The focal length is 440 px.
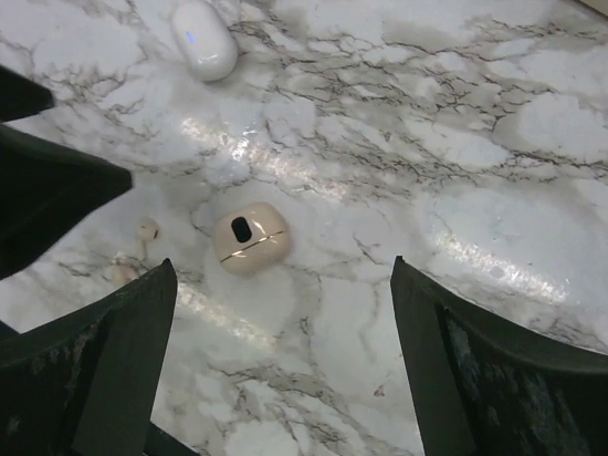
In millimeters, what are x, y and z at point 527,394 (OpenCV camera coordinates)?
(31, 23, 61)

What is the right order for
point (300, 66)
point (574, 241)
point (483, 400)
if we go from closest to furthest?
point (483, 400) → point (574, 241) → point (300, 66)

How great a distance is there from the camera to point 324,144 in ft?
1.072

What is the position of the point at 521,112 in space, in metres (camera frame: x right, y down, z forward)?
(0.155, -0.082, 0.307)

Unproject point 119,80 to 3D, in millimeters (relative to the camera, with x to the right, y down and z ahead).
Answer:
(-154, -123, 356)

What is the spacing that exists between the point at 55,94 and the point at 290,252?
0.246 m

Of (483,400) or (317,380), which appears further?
(317,380)

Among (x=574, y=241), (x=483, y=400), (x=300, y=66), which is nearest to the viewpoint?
(x=483, y=400)

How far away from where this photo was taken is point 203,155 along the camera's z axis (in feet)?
1.117

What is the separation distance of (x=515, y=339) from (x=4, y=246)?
201 mm

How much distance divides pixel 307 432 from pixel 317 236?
14.1cm

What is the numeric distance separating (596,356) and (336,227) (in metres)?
0.251

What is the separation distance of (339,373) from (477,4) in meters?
0.288

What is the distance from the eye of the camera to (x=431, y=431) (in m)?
0.108

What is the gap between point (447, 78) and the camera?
31.6 centimetres

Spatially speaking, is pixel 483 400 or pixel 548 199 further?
pixel 548 199

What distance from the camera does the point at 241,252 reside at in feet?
1.006

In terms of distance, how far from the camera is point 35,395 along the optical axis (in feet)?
0.234

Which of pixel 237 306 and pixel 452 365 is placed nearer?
pixel 452 365

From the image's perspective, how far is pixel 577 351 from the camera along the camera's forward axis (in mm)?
76

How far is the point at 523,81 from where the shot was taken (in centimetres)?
30.8

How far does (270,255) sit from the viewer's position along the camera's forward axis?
1.014 feet

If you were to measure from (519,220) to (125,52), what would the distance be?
13.25 inches
